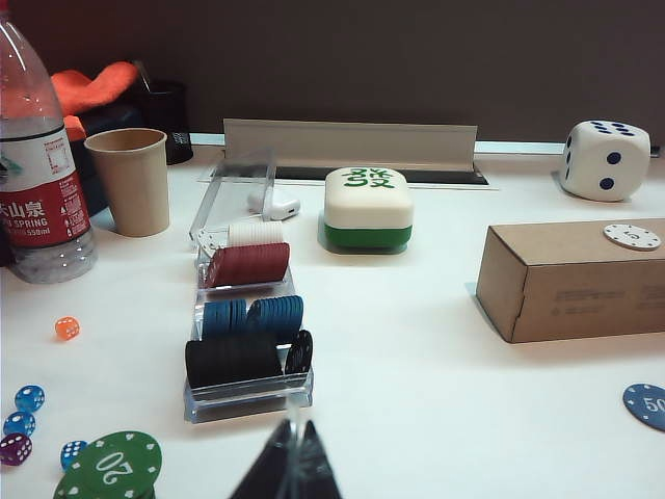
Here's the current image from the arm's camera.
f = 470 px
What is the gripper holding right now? Nothing
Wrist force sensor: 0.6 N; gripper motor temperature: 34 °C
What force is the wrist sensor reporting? The wrist force sensor reports 0.6 N.
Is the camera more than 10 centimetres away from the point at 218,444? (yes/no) yes
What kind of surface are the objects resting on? They are resting on a smooth white tabletop.
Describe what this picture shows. A white table holds poker chips in a clear rack, several dice, a large mahjong tile, a cardboard box, a paper cup and a plastic bottle, with a dark gripper tip at the bottom edge.
